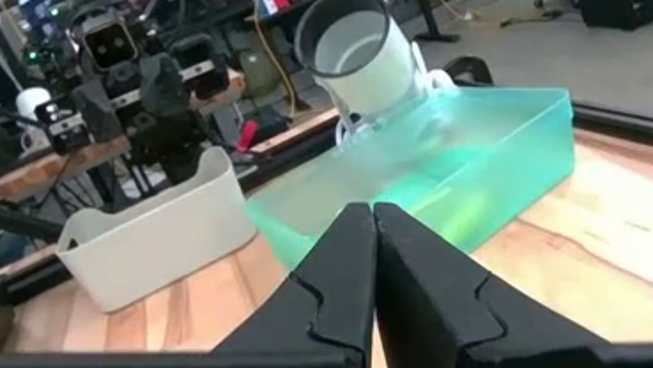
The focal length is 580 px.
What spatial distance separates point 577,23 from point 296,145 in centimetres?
348.5

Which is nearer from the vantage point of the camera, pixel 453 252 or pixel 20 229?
pixel 453 252

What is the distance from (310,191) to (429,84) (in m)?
0.19

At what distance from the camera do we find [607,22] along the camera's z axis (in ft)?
10.82

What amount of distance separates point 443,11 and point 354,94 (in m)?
4.35

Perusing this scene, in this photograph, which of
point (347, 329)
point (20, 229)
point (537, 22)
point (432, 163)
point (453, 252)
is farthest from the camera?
point (537, 22)

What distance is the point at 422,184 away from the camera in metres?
0.58

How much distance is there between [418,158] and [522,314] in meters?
0.54

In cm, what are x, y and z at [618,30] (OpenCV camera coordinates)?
(168.1, -88.2, 326.2)

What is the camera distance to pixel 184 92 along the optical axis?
573 millimetres

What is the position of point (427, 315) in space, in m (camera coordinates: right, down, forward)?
(0.013, 0.017, 0.077)

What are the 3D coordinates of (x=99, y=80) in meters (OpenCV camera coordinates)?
(-0.224, -0.103, 0.566)

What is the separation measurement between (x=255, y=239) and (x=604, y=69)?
2.74 meters

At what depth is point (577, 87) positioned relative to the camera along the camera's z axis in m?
2.81

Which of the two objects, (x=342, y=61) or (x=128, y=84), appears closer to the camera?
(x=128, y=84)

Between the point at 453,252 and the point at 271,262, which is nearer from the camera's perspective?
the point at 453,252

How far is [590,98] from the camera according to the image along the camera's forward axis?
264.2cm

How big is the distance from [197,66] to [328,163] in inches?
6.53

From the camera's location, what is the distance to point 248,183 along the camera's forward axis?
30.17 inches

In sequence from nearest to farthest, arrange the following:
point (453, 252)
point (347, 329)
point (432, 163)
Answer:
point (347, 329)
point (453, 252)
point (432, 163)

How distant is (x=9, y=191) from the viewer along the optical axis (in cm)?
155.5

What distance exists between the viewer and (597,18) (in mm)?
3357

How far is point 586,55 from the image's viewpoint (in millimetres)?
3121
